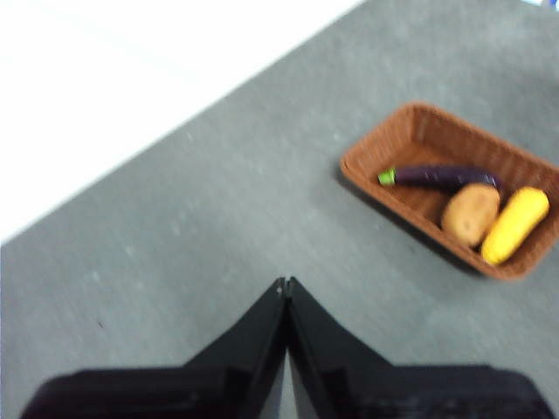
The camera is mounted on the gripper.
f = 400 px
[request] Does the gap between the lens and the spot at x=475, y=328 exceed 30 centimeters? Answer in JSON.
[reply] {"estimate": true}
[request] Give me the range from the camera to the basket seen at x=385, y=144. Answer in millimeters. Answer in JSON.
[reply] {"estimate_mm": 668}
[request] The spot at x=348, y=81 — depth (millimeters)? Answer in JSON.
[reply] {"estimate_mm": 834}
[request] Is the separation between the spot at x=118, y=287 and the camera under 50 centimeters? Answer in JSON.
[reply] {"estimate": false}
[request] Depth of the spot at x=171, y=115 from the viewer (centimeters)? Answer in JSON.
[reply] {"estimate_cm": 82.3}
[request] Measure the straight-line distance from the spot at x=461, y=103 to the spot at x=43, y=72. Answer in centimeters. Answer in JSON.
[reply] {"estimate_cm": 71.5}
